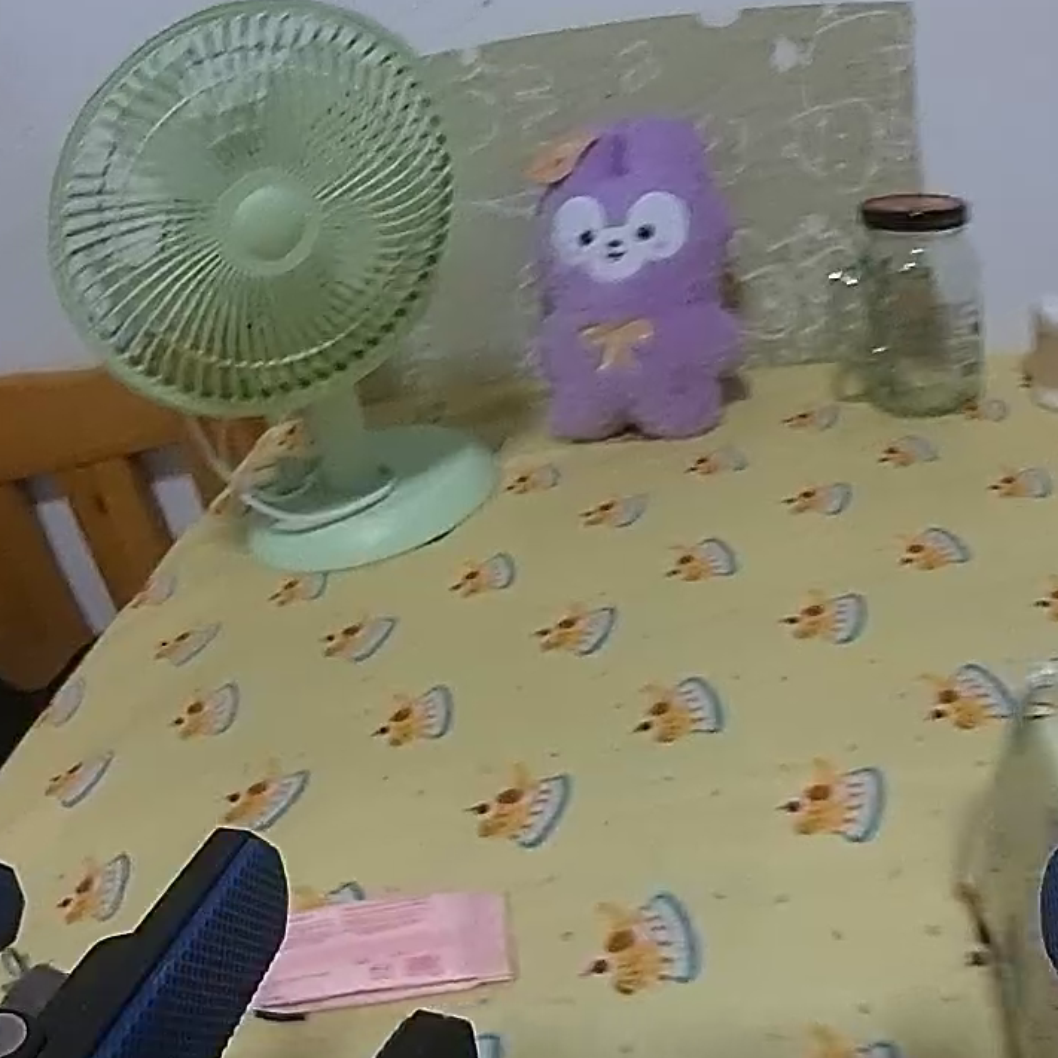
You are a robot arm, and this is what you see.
Would a gripper entering from the right border of the photo reach the jar located at (911, 283) sooner than one entering from the left border?
A) no B) yes
B) yes
Looking from the camera, on which side of the jar located at (911, 283) would you find the purple plush toy located at (639, 337), left or right?
A) left B) right
A) left
